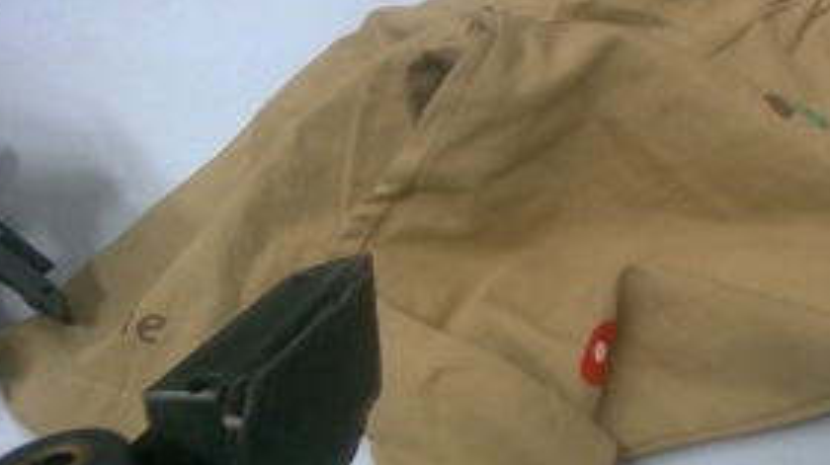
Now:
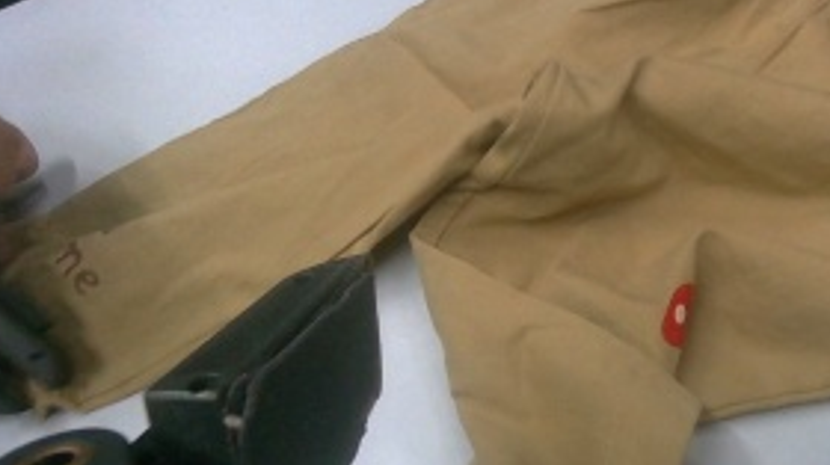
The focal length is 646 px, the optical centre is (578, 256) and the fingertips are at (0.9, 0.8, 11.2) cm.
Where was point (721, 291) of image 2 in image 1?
[644, 325]
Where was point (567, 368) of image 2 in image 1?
[482, 411]
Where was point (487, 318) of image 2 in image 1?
[402, 359]
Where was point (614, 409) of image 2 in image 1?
[528, 453]
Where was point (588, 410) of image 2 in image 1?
[502, 454]
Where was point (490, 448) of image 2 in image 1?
out of view
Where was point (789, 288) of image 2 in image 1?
[711, 322]
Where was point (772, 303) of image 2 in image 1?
[693, 337]
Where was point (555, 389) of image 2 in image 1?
[471, 434]
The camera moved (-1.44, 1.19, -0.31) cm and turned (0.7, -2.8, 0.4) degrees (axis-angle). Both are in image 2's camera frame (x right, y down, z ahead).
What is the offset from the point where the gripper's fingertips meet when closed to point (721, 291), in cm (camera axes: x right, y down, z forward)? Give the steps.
Same point in image 1: (644, 325)
Lens distortion: small
With the camera's turn undone = (644, 325) rotated by (-0.7, 2.8, -0.4) degrees = (677, 333)
Disparity in x = 677 - 721 = -44 px
Pixels from centre = 677 - 578 = 99 px
Depth = (focal length × move right - pixels from centre × move ahead) / disparity = (646 × (-1.44) - 99 × (-0.31)) / (-44) = (-930.24 - (-30.69)) / (-44) = -899.55 / (-44) = 20.4 cm
Right of the camera = (x - centre x) × depth / focal length = (721 - 578) × 20.4 / 646 = 4.5 cm
Down from the camera = (y - centre y) × depth / focal length = (291 - 256) × 20.4 / 646 = 1.1 cm
From the fingertips = (right, down, depth) - fingertips = (4.5, 1.1, 20.4) - (0.9, 0.8, 11.2) = (3.6, 0.3, 9.2) cm
If I closed now, would that point be between the fingertips? no
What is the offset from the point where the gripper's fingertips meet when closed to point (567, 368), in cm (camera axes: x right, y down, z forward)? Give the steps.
Same point in image 1: (482, 411)
Lens distortion: small
With the camera's turn undone = (482, 411) rotated by (-0.7, 2.8, -0.4) degrees = (515, 419)
Disparity in x = 515 - 567 = -52 px
Pixels from centre = 515 - 578 = -63 px
Depth = (focal length × move right - pixels from centre × move ahead) / disparity = (646 × (-1.44) - (-63) × (-0.31)) / (-52) = (-930.24 - 19.53) / (-52) = -949.77 / (-52) = 18.3 cm
Right of the camera = (x - centre x) × depth / focal length = (567 - 578) × 18.3 / 646 = -0.3 cm
Down from the camera = (y - centre y) × depth / focal length = (368 - 256) × 18.3 / 646 = 3.2 cm
From the fingertips = (right, down, depth) - fingertips = (-0.3, 3.2, 18.3) - (0.9, 0.8, 11.2) = (-1.2, 2.4, 7.1) cm
If I closed now, would that point be between the fingertips? no
